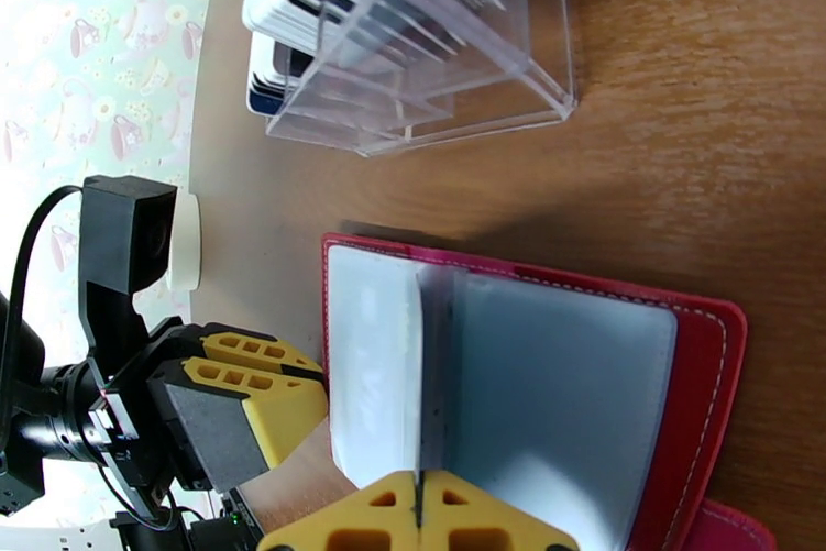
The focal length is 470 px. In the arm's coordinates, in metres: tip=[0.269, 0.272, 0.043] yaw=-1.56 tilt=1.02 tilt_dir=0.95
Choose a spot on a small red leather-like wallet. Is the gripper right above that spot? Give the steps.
Small red leather-like wallet: at (579, 392)
Where the gripper would land: (525, 445)
Error right in the image ≈ 0.014 m
Error up in the image ≈ 0.017 m
Image right, in the arm's axes = (cos(yaw), sin(yaw)) = (cos(-1.56), sin(-1.56)) = (0.011, -1.000)
Image up, in the arm's axes = (-sin(yaw), cos(yaw)) = (1.000, 0.011)
Move = error right * image right + error up * image up = 0.014 * (0.011, -1.000) + 0.017 * (1.000, 0.011) = (0.017, -0.014) m
New position = tip + move = (0.269, 0.272) + (0.017, -0.014) = (0.286, 0.258) m
Distance to move = sqrt(0.017^2 + (-0.014)^2) = 0.022 m
Lined up (within 0.02 m)? 0.022 >= 0.02, so no
